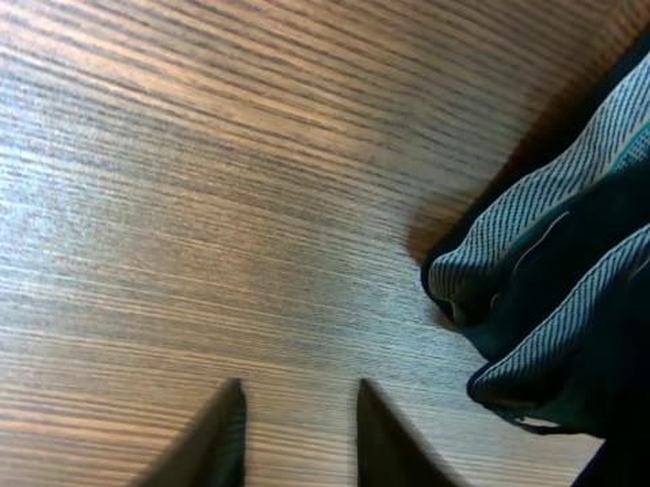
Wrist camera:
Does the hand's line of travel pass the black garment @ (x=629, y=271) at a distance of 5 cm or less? no
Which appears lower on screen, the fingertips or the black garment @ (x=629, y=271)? the fingertips
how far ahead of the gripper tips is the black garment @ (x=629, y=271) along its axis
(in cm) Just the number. 5.5
